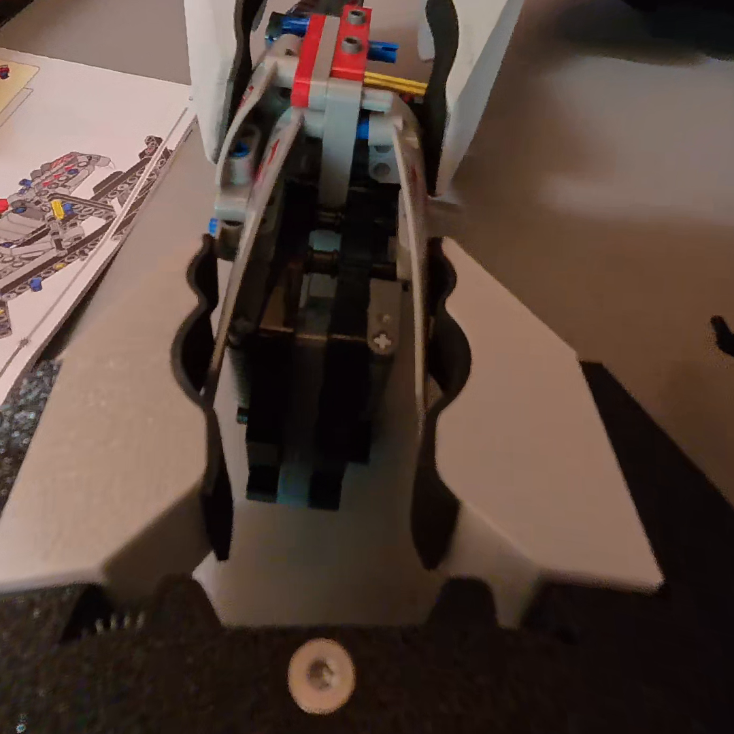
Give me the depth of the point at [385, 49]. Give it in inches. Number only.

5.4

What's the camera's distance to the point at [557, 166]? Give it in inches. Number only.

9.8

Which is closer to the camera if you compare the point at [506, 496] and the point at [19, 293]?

point at [506, 496]

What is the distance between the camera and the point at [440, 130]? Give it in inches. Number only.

5.3

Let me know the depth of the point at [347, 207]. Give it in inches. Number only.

5.3

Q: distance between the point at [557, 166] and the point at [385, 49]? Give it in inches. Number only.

5.4

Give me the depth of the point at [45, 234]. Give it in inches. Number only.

7.8

